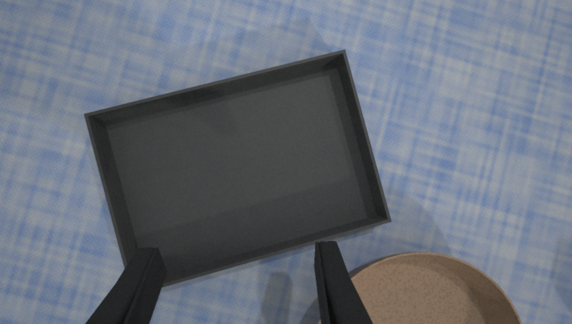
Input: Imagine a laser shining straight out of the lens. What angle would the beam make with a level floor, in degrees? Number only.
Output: 87
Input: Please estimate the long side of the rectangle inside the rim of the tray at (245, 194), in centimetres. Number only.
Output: 13.5
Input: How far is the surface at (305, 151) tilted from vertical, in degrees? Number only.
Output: 90
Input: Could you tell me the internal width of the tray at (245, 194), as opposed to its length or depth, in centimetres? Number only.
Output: 9.2
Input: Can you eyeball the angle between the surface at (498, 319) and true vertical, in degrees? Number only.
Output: 21
